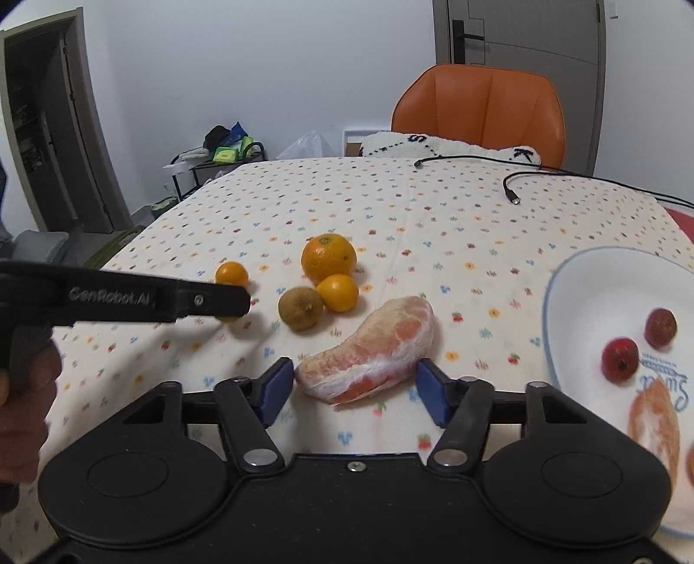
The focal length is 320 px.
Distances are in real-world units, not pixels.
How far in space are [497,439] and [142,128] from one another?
270.6cm

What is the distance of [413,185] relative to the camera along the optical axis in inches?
14.63

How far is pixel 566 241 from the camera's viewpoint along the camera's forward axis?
0.844 feet

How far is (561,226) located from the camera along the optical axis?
0.274m

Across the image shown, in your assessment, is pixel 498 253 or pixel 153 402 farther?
pixel 498 253

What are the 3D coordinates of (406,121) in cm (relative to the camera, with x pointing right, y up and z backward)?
(13.6, 45.0, -79.8)

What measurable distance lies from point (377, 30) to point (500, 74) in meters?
0.920

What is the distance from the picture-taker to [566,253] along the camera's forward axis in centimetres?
24.3

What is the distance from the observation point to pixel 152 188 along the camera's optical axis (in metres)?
2.165

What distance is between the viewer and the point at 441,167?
16.71 inches

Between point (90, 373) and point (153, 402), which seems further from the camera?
point (90, 373)

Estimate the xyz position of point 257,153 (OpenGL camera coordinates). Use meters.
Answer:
(-0.580, 0.778, -1.724)

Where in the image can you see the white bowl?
[577,303]

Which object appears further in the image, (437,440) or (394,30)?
(394,30)

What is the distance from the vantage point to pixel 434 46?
3.996 feet

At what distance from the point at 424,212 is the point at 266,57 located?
5.640ft

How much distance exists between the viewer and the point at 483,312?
200mm

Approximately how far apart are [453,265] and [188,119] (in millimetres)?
2208
